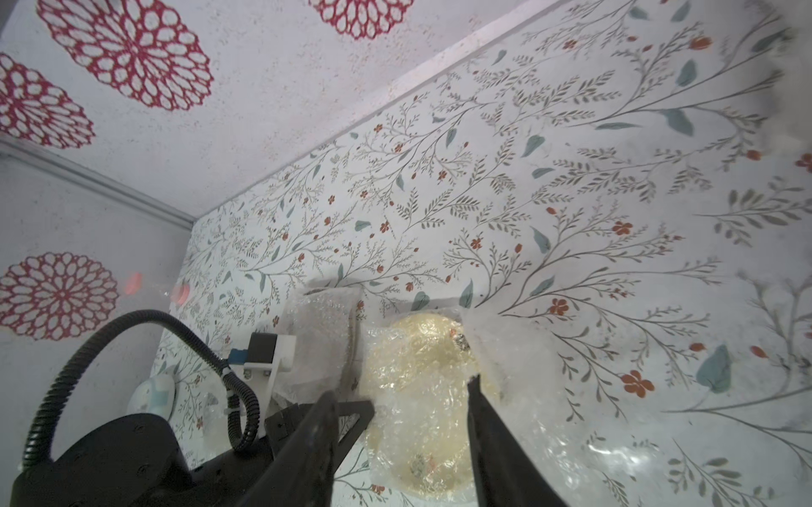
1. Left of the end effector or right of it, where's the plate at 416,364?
right
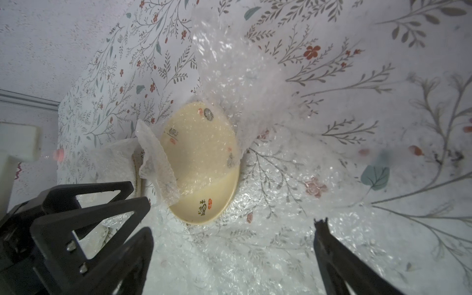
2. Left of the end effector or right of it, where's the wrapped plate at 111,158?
left
